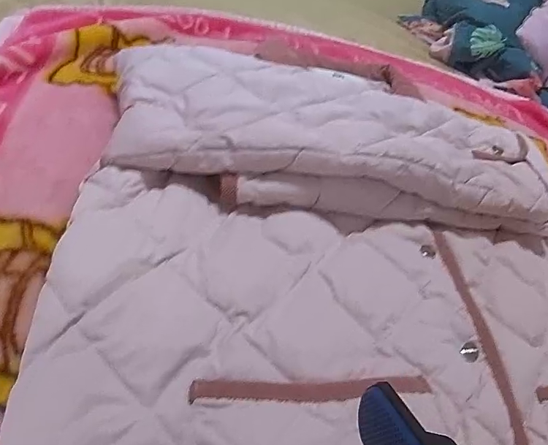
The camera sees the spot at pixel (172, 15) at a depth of 25.7 inches.
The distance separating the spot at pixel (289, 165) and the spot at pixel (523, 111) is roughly 29.6 inches.
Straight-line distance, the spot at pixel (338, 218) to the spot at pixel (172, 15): 18.9 inches.
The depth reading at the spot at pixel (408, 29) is 45.3 inches.
